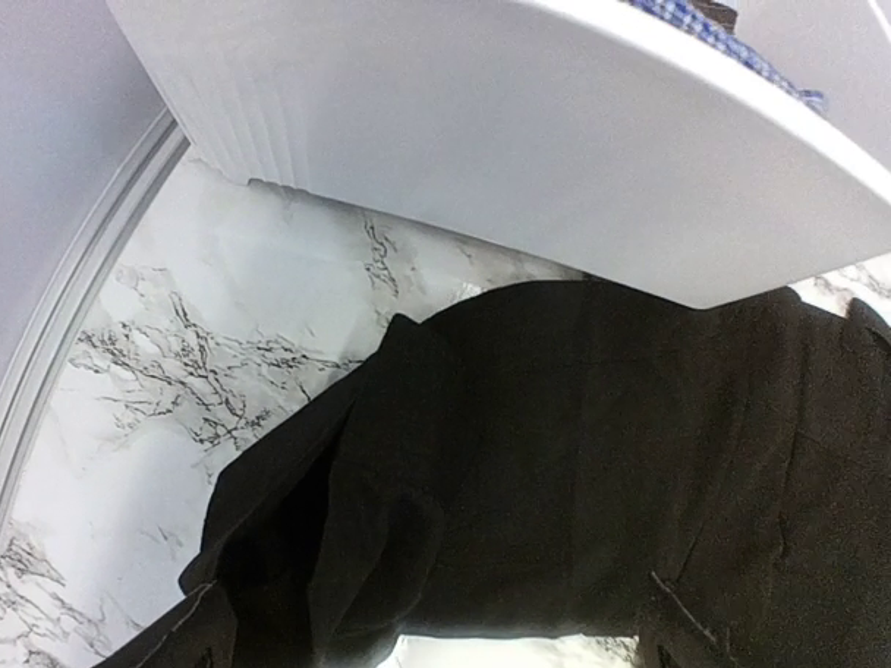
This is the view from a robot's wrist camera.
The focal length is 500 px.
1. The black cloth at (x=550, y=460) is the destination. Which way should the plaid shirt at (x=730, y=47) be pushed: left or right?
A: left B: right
A
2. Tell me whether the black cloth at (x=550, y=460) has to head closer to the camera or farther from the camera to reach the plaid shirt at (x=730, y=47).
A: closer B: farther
A
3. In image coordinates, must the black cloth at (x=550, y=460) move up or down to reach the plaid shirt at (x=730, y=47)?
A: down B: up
B
